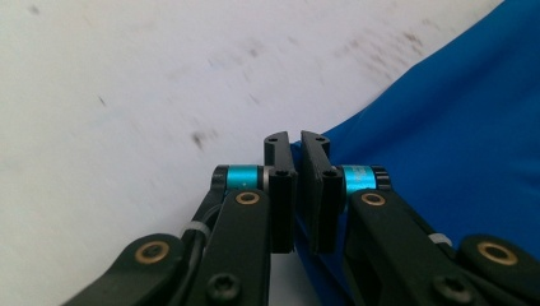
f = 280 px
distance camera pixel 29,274 approximately 4.0in
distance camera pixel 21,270 approximately 4.0in
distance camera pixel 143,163 approximately 5.2in
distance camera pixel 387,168 approximately 5.4in
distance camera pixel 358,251 approximately 2.8in
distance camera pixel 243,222 approximately 2.5in
